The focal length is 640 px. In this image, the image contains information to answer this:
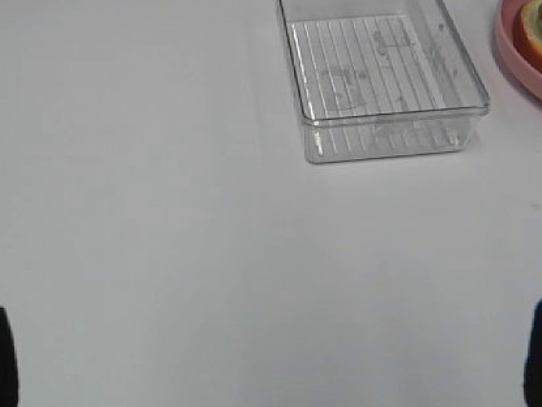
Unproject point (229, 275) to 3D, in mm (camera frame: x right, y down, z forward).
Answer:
(-27, 47, 417)

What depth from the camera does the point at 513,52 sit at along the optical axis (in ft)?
1.706

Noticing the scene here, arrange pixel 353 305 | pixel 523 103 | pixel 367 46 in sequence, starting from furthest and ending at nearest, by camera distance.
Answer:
pixel 367 46 > pixel 523 103 > pixel 353 305

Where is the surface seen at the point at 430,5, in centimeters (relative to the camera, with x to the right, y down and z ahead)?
(13.3, -16.5, 53.5)

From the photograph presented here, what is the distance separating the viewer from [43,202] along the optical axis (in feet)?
1.486

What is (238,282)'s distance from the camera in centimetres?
41.5

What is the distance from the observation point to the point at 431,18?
0.535 metres

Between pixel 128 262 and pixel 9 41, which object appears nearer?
pixel 128 262

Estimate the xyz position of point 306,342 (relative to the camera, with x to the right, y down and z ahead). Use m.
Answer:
(0.021, 0.083, 0.389)

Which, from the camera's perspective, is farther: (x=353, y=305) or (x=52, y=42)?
(x=52, y=42)

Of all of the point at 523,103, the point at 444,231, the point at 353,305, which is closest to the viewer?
the point at 353,305

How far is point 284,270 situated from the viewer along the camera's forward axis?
420 millimetres

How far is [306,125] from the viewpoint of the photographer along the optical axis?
1.482 feet

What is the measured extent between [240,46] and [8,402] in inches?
18.74

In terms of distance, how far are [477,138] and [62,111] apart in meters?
0.325

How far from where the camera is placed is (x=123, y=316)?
0.399 meters

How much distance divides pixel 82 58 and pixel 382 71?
25.6 centimetres

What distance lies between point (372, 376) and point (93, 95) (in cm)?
31.1

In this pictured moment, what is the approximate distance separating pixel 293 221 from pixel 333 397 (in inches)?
4.92

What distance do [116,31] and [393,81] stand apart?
0.248m

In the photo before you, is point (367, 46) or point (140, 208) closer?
point (140, 208)

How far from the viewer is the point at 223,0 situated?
60.3cm

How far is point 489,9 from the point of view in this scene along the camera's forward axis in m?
0.594
